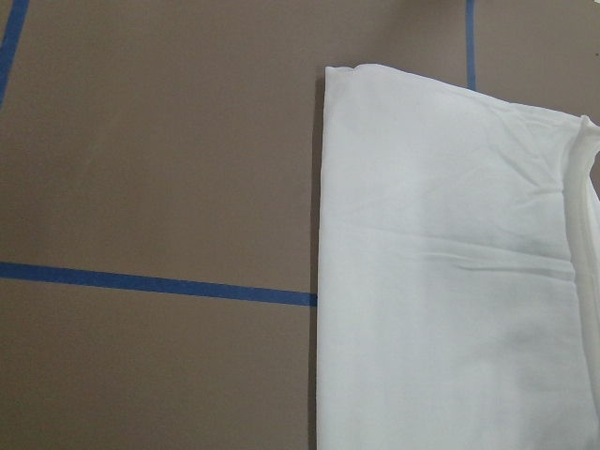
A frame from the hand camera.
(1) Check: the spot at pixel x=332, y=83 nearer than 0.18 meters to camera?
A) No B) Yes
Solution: A)
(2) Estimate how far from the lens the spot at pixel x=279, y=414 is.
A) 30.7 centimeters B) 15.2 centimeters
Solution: A)
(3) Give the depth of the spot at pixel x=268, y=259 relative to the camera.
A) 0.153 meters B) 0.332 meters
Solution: B)
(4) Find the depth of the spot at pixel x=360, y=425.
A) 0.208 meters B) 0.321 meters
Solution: B)
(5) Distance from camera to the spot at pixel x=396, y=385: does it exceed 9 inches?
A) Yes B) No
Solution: A)
